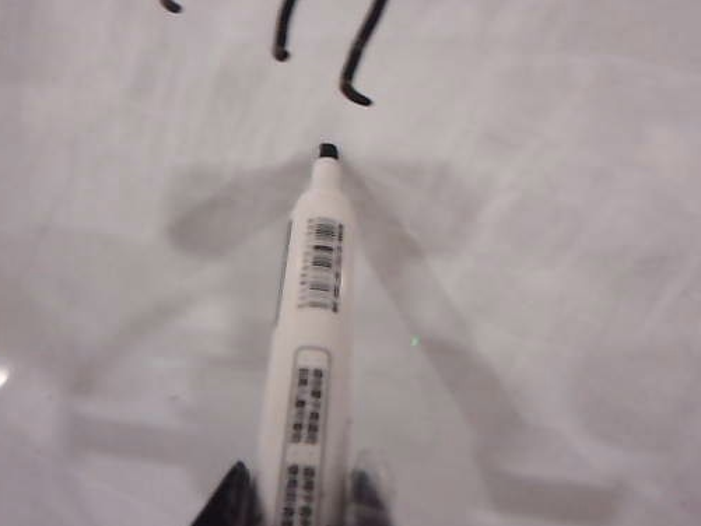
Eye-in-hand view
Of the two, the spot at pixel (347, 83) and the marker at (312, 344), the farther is the spot at pixel (347, 83).
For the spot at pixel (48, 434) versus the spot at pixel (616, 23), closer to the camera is the spot at pixel (616, 23).
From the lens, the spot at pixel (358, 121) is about 15.4 centimeters away.
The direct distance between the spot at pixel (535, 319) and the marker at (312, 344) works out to 8.1 centimeters.
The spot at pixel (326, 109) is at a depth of 15.4 centimeters.
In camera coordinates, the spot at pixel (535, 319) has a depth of 17.1 centimeters.
